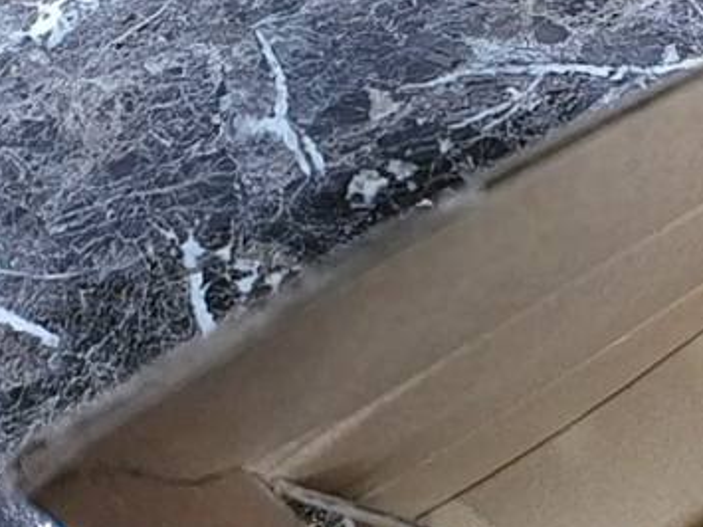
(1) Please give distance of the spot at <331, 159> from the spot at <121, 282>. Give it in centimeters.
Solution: Approximately 8.8 cm
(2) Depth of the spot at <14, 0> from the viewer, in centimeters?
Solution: Approximately 27.0 cm
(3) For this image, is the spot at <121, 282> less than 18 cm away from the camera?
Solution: No
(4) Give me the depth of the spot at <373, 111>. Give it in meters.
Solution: Approximately 0.256 m
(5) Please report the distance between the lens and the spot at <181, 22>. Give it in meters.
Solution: Approximately 0.268 m
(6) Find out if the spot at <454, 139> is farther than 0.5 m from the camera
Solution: No
